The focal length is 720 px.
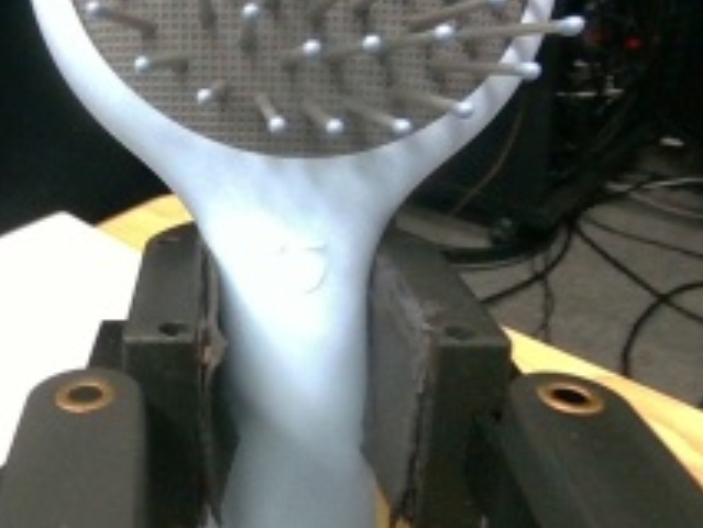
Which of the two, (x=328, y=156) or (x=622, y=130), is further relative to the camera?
(x=622, y=130)

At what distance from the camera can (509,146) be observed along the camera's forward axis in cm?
149.0

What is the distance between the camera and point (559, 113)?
160.7 centimetres

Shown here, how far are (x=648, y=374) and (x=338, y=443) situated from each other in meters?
1.341

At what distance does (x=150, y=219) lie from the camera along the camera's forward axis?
0.471m

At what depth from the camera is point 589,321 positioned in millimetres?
1439

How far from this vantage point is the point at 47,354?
1.087ft

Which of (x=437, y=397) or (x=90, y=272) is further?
(x=90, y=272)

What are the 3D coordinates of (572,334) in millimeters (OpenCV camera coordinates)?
(392, 128, 1409)

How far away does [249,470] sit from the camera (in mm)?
88

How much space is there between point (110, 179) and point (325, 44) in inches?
22.80

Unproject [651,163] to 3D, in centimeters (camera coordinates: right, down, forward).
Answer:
(74.5, -25.8, 198.8)

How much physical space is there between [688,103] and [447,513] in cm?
189.8

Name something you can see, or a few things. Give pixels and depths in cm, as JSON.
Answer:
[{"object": "hairbrush handle", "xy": [292, 348], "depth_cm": 8.5}]

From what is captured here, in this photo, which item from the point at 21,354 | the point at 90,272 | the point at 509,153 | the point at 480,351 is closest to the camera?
the point at 480,351

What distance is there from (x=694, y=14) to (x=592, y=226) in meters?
0.499

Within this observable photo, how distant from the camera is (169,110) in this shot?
7.6cm

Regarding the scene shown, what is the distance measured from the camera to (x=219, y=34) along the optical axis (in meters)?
0.076
